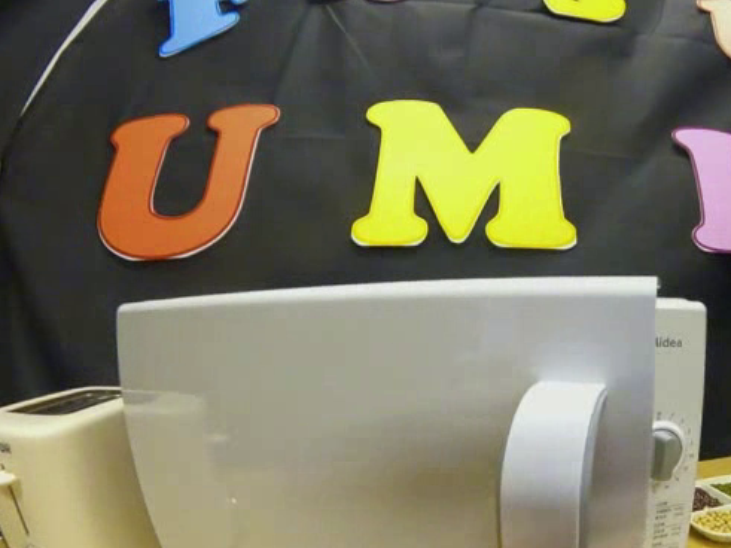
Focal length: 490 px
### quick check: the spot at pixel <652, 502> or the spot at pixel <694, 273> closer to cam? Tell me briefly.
Closer: the spot at pixel <652, 502>

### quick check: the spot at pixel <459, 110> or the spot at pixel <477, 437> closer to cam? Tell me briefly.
Closer: the spot at pixel <477, 437>

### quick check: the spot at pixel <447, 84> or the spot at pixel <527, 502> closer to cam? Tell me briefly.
Closer: the spot at pixel <527, 502>

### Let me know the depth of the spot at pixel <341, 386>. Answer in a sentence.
I'd say 15.5 centimeters.

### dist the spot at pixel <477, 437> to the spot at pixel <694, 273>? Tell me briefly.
roughly 69.3 centimeters

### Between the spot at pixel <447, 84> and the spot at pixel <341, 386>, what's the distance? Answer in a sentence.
That's roughly 74.8 centimeters.

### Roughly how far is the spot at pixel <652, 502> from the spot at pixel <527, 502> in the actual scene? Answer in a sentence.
My estimate is 24.1 centimeters.

